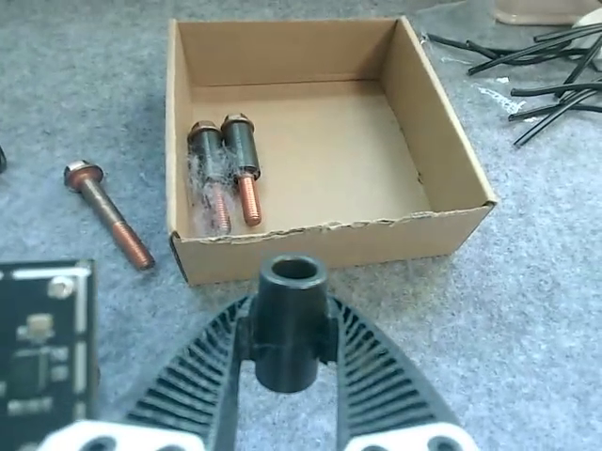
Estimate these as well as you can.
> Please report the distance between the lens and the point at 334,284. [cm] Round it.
23 centimeters
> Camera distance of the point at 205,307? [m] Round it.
0.21 meters
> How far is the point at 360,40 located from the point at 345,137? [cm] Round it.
7 centimeters
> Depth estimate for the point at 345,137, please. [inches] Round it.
11 inches
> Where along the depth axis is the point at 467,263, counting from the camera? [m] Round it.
0.25 meters
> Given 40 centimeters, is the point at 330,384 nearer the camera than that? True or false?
true
